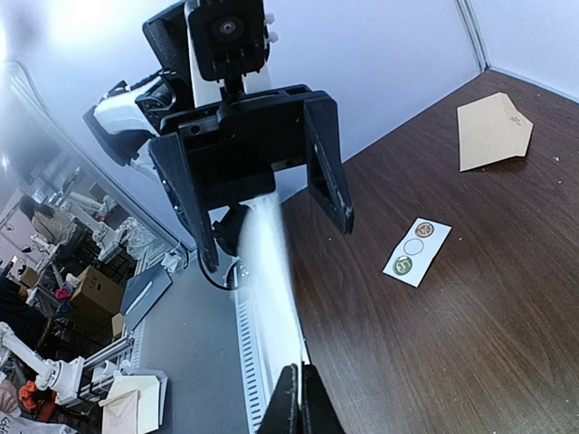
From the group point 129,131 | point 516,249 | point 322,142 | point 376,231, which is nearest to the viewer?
point 322,142

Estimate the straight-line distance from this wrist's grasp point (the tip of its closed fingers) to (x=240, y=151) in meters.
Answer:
0.140

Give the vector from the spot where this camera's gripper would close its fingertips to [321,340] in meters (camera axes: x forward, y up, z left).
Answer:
(0.352, -0.138, -0.041)

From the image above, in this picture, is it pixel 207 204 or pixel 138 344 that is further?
pixel 138 344

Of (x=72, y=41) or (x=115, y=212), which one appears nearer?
(x=72, y=41)

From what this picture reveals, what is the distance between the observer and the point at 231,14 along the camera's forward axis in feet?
0.385

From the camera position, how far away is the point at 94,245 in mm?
2929

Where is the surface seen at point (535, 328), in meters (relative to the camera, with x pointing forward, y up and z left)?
(0.271, -0.137, -0.290)

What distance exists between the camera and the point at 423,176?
546 millimetres

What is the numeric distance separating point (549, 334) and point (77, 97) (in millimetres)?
945

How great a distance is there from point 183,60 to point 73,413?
9.841 ft

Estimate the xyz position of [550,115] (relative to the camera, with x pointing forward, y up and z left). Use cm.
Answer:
(43.8, 19.8, -51.0)

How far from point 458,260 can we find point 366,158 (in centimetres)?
35.4

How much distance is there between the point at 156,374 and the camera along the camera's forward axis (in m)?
0.553

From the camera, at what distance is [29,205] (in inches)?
94.08

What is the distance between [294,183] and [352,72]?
0.309 meters

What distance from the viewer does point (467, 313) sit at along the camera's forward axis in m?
0.342

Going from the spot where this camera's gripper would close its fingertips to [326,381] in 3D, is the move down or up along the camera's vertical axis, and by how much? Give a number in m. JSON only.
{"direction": "down", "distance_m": 0.181}

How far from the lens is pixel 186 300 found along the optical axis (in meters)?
0.705

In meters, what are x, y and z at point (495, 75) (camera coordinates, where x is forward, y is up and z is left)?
(0.609, 0.355, -0.513)

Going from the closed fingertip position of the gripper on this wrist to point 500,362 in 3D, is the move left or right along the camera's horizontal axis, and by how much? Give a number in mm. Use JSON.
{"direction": "right", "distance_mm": 242}

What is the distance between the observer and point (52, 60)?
0.481 meters

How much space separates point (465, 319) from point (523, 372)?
108 mm

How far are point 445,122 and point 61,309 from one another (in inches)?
132.82

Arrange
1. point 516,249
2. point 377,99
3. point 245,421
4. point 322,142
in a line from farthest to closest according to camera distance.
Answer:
point 377,99 > point 245,421 > point 516,249 > point 322,142

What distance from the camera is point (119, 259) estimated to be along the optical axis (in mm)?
3079
